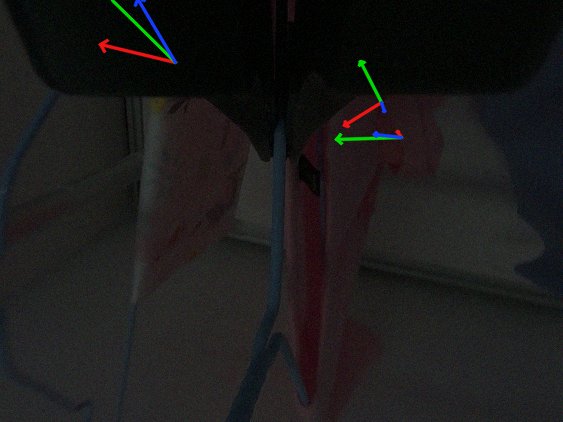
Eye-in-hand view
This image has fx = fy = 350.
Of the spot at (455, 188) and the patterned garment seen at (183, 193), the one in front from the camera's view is the patterned garment seen at (183, 193).
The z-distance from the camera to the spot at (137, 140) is 25.0 in.
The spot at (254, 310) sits 19.4 in from the camera.
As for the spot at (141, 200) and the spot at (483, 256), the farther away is the spot at (483, 256).
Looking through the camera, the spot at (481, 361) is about 17.4 in away.
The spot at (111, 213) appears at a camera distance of 25.8 in.
